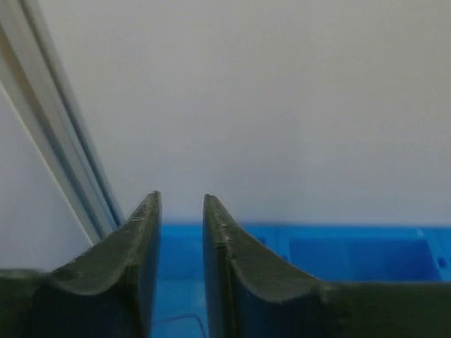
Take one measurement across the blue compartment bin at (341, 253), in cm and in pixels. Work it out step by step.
Physical span: about 14.7 cm
Edge pixels: (281, 252), (442, 255)
Apparent span = sqrt((442 - 281)^2 + (255 - 252)^2) = 161 px
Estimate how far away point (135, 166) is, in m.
0.344
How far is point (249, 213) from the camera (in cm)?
38.2
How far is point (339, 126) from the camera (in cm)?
28.4
